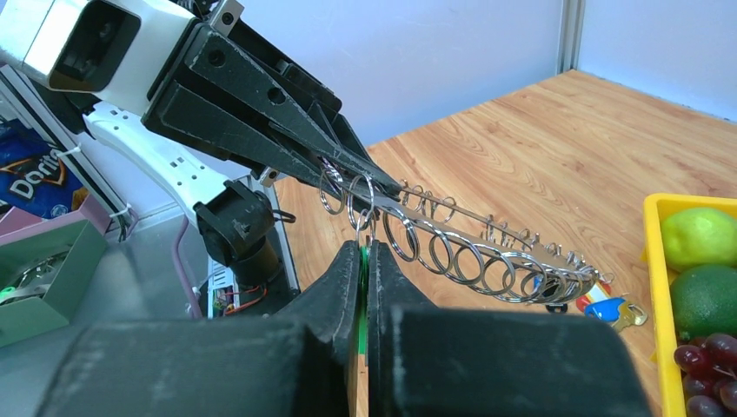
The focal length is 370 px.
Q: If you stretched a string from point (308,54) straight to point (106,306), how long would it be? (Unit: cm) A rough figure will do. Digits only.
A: 54
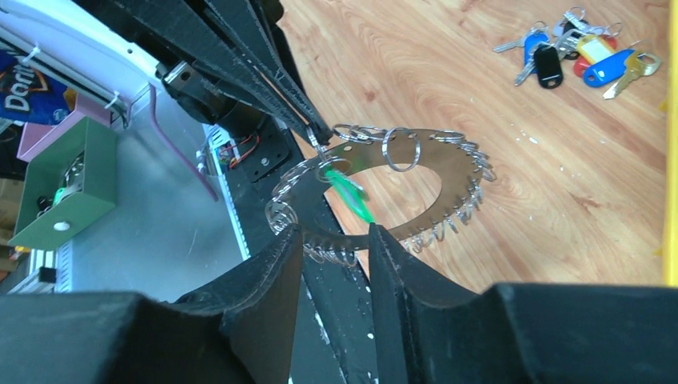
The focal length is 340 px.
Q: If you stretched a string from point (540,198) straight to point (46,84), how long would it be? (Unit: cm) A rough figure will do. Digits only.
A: 84
